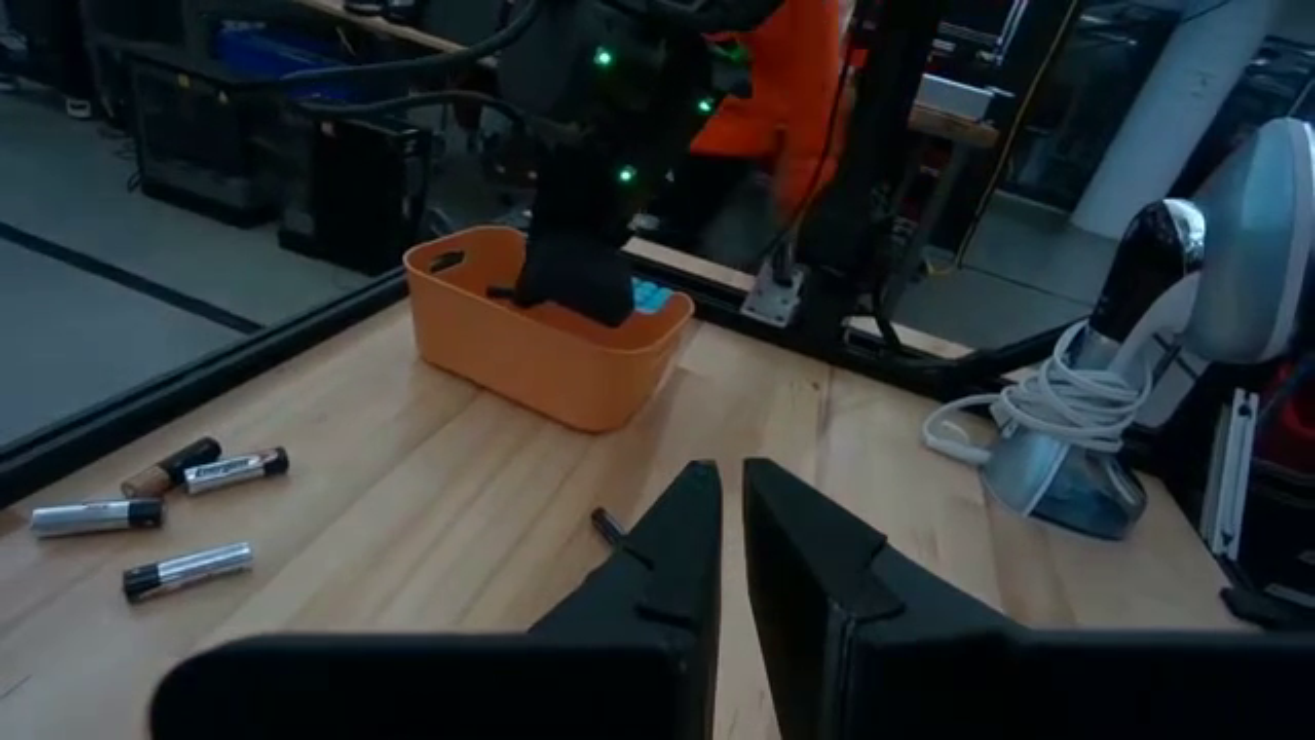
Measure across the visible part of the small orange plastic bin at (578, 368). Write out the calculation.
Physical size ≈ 19.6 cm
Edge pixels: (406, 275), (661, 374)
Size in pixels = √((661 - 406)² + (374 - 275)²) = 274 px
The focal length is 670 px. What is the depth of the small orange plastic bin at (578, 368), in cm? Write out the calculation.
Depth = focal length × physical size / size in pixels = 670 × 19.6 / 274 = 47.9 cm
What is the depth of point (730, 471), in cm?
48.8
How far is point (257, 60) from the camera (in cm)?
270.5
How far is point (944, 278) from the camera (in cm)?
375.1
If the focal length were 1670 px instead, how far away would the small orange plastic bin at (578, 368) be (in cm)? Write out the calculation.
Depth = focal length × physical size / size in pixels = 1670 × 19.6 / 274 = 119.5 cm
